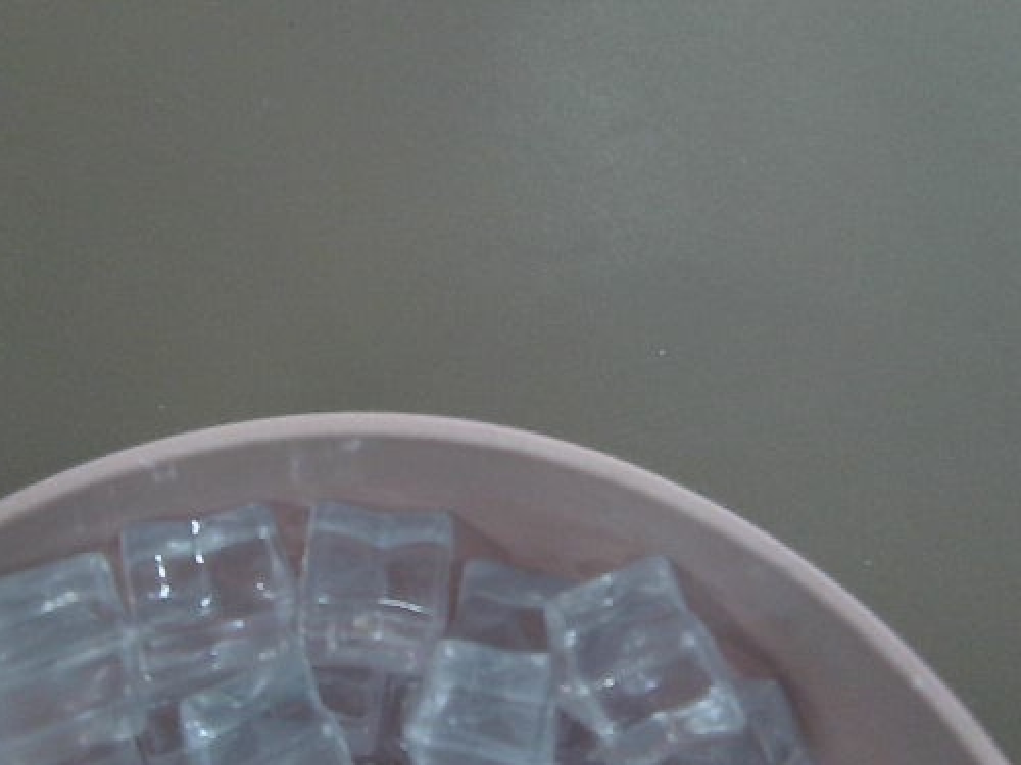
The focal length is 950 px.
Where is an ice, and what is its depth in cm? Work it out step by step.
Position in the image: (619, 627)
Opposite edges: (597, 578), (673, 750)
Span in pixels = sqrt((673 - 597)^2 + (750 - 578)^2) = 188 px
Actual span ≈ 3.2 cm
Distance from the camera = focal length * actual span / span in pixels = 950 * 3.2 / 188 = 16.2 cm
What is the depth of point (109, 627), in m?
0.17
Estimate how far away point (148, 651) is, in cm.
16.7
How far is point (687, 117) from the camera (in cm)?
27.4
